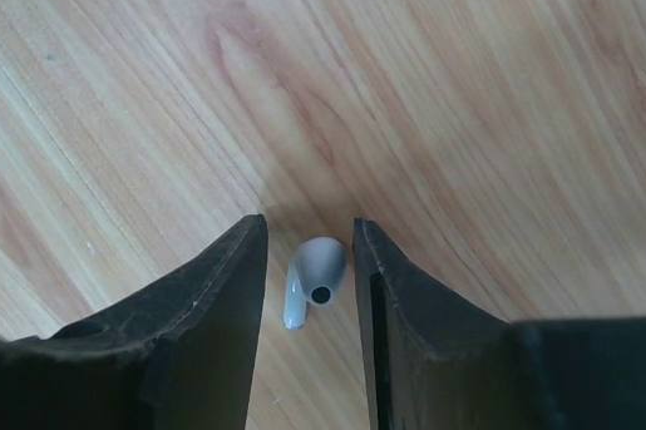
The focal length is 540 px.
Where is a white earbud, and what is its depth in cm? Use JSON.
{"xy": [314, 270], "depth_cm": 15.0}
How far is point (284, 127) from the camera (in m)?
0.146
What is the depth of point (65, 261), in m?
0.166
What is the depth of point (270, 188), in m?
0.151
